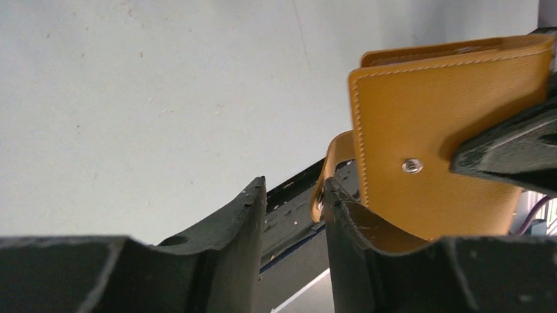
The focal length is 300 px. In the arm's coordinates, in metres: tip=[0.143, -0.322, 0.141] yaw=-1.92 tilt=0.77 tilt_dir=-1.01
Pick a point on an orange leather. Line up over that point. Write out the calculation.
Orange leather: pixel (434, 93)
Going straight down, the gripper lands at: (216, 131)
Error right in the picture ≈ 0.044 m
Error up in the picture ≈ 0.046 m
Picture right, in the arm's axes = (cos(yaw), sin(yaw)) = (cos(-1.92), sin(-1.92)) = (-0.342, -0.940)
Picture up, in the arm's axes = (-sin(yaw), cos(yaw)) = (0.940, -0.342)
Move = error right × picture right + error up × picture up = 0.044 × (-0.342, -0.940) + 0.046 × (0.940, -0.342) = (0.028, -0.057) m
Goal = tip + move = (0.143, -0.322) + (0.028, -0.057) = (0.171, -0.379) m
Length of the move = √(0.028² + (-0.057)²) = 0.064 m
Lined up before the move (within 0.02 m)? 0.064 ≥ 0.02, so no
